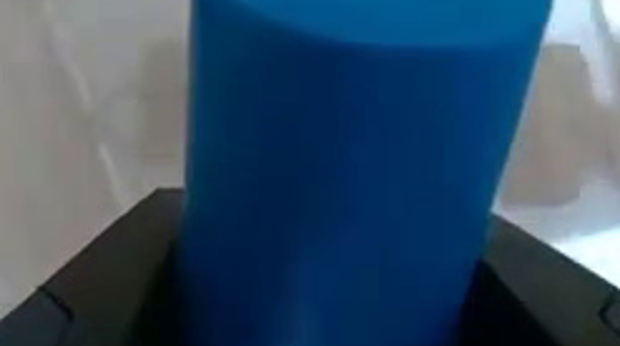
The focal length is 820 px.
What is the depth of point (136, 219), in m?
0.093
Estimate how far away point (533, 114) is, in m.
0.182
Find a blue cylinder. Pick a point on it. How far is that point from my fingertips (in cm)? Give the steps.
Where the fingertips would meet: pixel (305, 217), depth: about 10.9 cm
Blue cylinder: pixel (372, 8), depth: about 6.6 cm
Forward = object depth - fingertip depth = 6.6 - 10.9 = -4.3 cm
Right of the fingertips: about 0.1 cm
Down from the fingertips: about -2.4 cm
Straight-line distance = sqrt(forward^2 + right^2 + down^2) = sqrt((-4.3)^2 + 0.1^2 + (-2.4)^2) = 4.9 cm
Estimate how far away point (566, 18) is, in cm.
17.9
